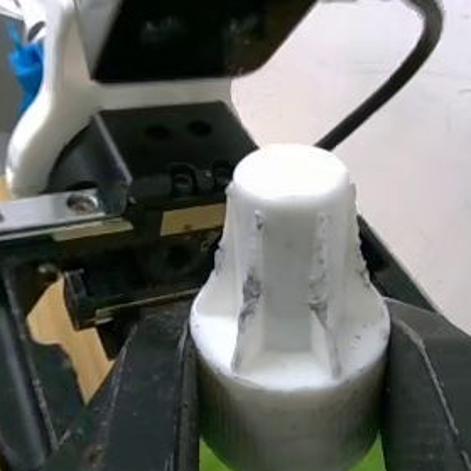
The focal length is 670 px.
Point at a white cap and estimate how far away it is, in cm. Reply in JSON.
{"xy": [289, 319], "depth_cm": 7.9}
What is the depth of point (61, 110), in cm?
14.7
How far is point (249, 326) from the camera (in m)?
0.080
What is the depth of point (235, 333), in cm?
8.3
